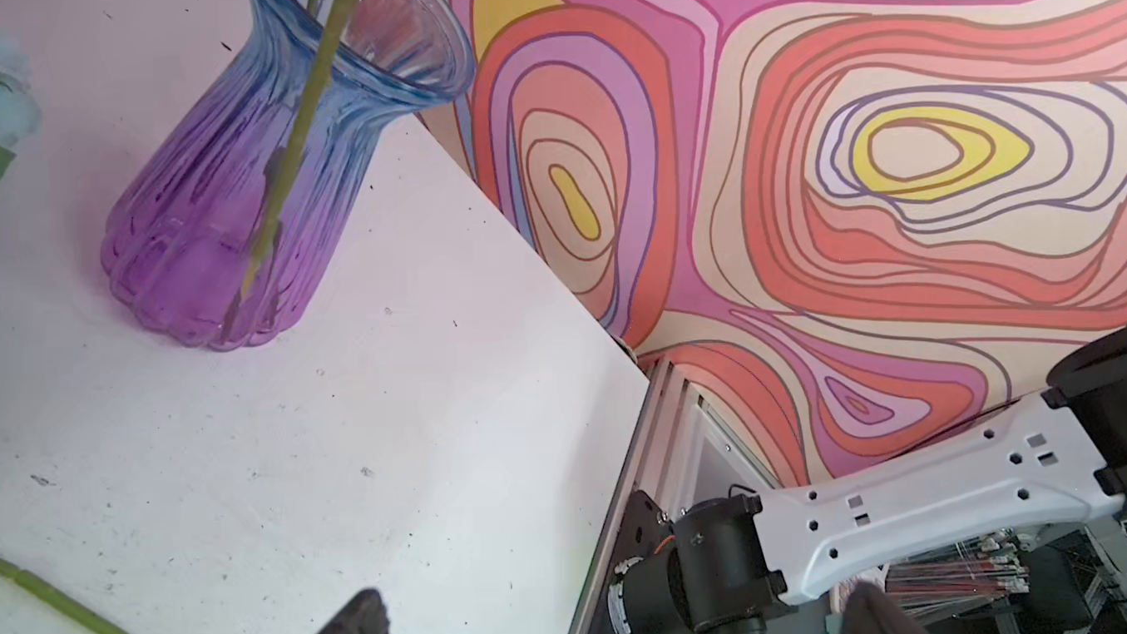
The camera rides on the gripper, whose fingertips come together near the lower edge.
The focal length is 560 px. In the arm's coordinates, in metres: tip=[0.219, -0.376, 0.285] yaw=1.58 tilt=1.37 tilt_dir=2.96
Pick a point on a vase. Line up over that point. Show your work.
Vase: pixel (181, 225)
Spot straight below the gripper: below the image
Gap right in the image ≈ -0.111 m
Gap up in the image ≈ 0.197 m
Image right, in the arm's axes = (cos(yaw), sin(yaw)) = (cos(1.58), sin(1.58)) = (-0.009, 1.000)
Image up, in the arm's axes = (-sin(yaw), cos(yaw)) = (-1.000, -0.009)
Move = gap right × image right + gap up × image up = -0.111 × (-0.009, 1.000) + 0.197 × (-1.000, -0.009) = (-0.196, -0.113) m
New position = tip + move = (0.219, -0.376) + (-0.196, -0.113) = (0.023, -0.489) m
Distance to move = √((-0.196)² + (-0.113)²) = 0.226 m
Lined up before the move (within 0.02 m)? 0.226 ≥ 0.02, so no
